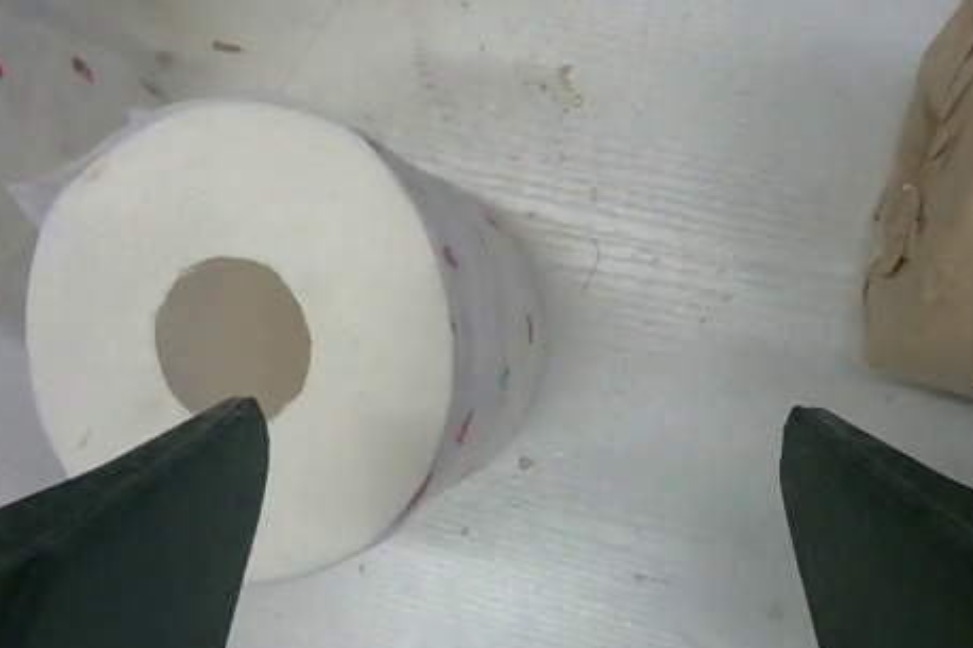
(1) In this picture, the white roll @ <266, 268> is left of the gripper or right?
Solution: Should be left.
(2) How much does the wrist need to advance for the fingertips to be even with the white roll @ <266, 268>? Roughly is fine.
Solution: 6 cm ahead.
